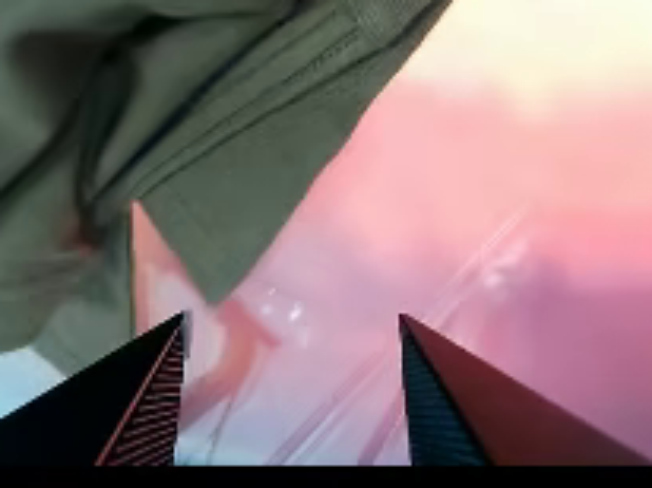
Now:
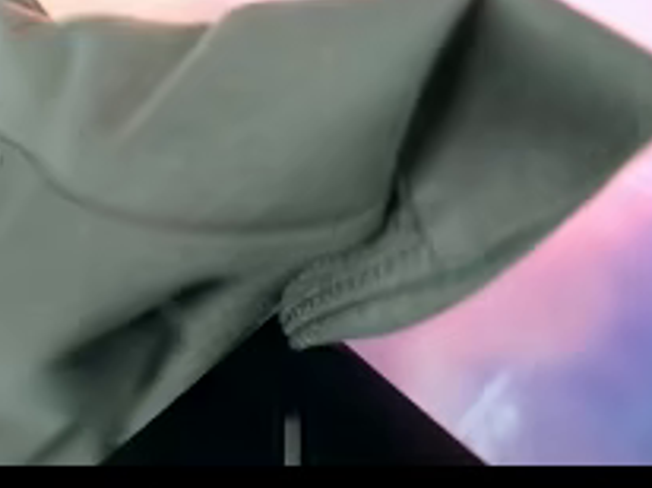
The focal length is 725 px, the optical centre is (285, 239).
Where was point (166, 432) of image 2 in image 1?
on the gripper
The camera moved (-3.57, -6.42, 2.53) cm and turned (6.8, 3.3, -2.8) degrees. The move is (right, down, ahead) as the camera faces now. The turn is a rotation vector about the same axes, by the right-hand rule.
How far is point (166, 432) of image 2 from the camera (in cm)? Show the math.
In image 1: it moves with the camera, so can't triangulate
Estimated depth ≈ 13.1 cm
